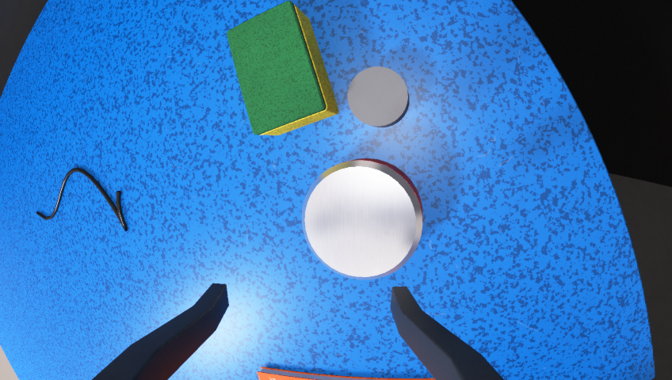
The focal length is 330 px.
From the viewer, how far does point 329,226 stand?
229mm

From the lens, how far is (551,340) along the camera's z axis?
0.751 ft

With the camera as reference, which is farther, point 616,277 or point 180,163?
point 180,163

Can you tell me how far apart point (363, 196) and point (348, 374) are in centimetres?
18.2

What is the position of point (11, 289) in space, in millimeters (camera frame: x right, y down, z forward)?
(-779, 239, 508)

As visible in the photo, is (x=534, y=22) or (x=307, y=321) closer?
(x=307, y=321)

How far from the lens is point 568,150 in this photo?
8.22 inches

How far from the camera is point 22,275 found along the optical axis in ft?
1.53

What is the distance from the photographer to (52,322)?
44.8cm

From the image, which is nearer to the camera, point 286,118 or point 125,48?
point 286,118

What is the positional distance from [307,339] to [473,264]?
0.16m

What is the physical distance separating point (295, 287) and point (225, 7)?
0.859 feet

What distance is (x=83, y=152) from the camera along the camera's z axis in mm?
342

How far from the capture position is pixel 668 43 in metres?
0.30

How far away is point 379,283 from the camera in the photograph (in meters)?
0.26

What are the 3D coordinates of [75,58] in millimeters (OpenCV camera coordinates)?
(-350, -177, 330)

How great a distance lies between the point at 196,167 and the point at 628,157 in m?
0.91
